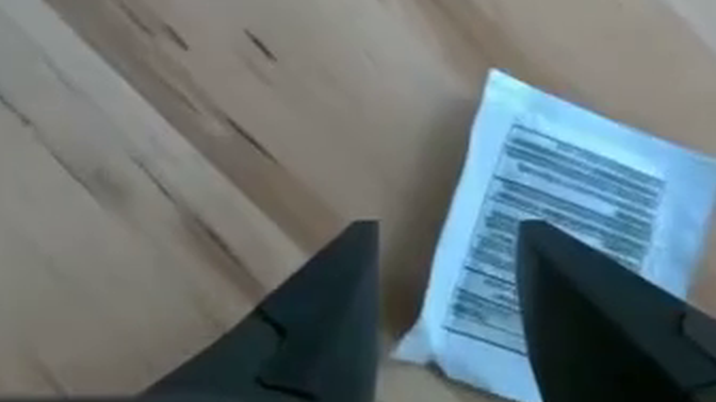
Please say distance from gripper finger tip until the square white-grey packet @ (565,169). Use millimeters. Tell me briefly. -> That's about 37 millimetres.
